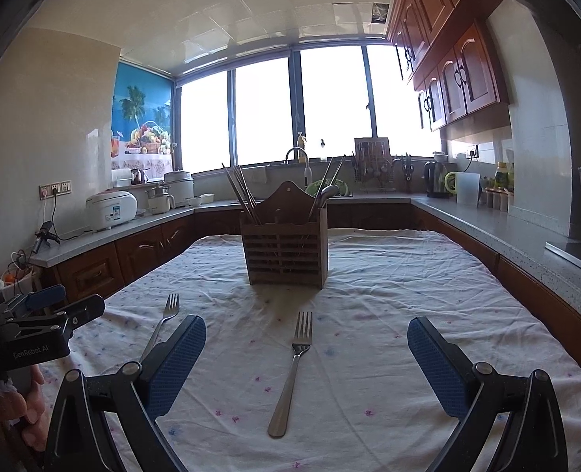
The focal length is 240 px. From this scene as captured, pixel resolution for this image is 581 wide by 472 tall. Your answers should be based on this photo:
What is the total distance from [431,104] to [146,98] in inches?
96.16

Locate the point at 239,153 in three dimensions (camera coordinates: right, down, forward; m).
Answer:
(-0.497, -0.799, 2.238)

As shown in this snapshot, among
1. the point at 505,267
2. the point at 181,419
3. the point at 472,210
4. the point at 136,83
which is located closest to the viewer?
the point at 181,419

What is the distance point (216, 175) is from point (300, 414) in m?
2.210

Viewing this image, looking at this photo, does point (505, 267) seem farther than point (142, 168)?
No

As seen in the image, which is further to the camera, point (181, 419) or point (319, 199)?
point (319, 199)

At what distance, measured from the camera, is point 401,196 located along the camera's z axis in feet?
4.523

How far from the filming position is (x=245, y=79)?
6.698ft

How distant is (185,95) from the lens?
218.9 centimetres

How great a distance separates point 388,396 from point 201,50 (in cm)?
266.7

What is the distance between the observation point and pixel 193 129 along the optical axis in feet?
7.432

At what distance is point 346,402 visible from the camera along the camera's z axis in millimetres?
174

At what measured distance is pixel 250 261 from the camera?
17.48 inches

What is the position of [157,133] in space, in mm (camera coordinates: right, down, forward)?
(-1336, -1026, 2008)

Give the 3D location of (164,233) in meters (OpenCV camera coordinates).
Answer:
(-0.761, -0.022, 1.328)

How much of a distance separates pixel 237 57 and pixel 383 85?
1.459 metres

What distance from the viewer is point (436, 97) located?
1202mm

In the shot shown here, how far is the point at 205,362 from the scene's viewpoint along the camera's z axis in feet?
0.787

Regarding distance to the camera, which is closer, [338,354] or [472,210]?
[338,354]

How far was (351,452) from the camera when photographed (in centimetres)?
12.2

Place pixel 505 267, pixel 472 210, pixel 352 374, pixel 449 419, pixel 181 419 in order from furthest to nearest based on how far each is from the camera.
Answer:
pixel 472 210
pixel 505 267
pixel 352 374
pixel 181 419
pixel 449 419

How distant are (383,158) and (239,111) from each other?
1.449 meters

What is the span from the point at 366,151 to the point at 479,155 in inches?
32.32
